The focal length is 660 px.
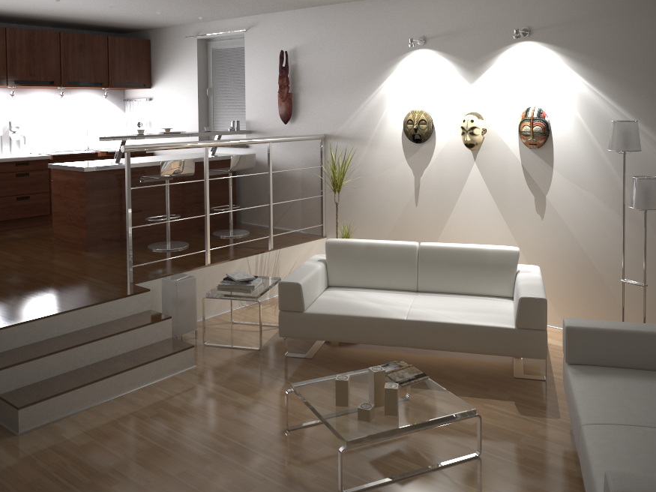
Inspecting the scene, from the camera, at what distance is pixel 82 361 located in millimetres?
4328

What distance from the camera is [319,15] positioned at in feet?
21.0

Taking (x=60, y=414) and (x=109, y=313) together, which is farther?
(x=109, y=313)

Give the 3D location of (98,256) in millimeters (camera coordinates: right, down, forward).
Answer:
(-2057, 90, 5996)

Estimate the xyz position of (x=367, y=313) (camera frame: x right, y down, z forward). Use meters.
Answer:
(0.27, 0.44, 4.56)

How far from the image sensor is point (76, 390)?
405cm

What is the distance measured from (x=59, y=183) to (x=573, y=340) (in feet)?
16.0

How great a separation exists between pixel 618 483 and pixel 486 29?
13.1 ft

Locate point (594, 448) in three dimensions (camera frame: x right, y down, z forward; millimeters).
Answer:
(1075, 805, 2828)

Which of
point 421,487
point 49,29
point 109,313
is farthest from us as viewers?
point 49,29

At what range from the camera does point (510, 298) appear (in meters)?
4.86

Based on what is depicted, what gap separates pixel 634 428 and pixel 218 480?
1.90 metres

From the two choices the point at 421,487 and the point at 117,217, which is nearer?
the point at 421,487

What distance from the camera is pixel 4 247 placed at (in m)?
6.45

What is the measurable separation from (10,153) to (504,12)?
5.75 meters

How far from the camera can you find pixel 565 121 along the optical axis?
198 inches

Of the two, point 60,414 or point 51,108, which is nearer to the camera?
point 60,414

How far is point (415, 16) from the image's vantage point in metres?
5.69

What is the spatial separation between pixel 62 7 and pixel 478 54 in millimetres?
4112

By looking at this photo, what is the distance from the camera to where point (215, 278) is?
226 inches

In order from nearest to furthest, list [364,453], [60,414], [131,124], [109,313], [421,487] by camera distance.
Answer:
[421,487]
[364,453]
[60,414]
[109,313]
[131,124]

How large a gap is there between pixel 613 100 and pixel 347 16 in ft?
8.71

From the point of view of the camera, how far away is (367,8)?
6.00 m
